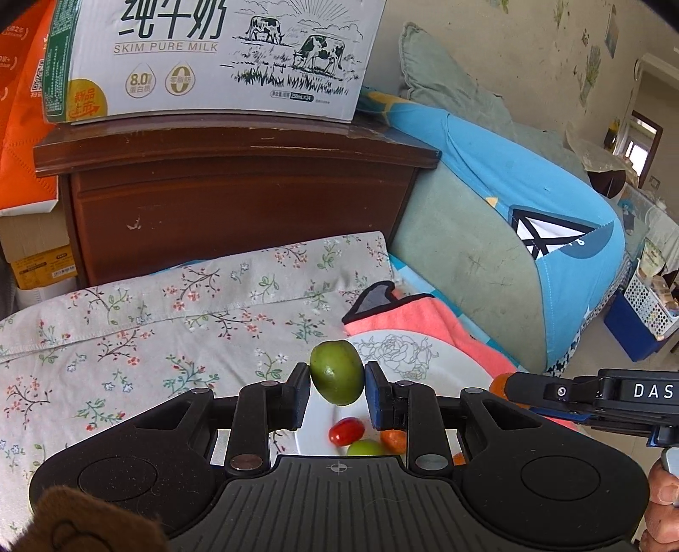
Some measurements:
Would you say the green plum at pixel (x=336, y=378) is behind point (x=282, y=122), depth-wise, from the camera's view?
nope
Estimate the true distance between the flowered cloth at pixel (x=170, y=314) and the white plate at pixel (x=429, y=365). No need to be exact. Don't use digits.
ten inches
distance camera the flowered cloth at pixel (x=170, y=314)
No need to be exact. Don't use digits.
eleven inches
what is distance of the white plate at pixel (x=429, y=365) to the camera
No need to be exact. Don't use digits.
twelve inches
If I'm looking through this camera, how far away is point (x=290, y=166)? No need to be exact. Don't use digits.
twelve inches
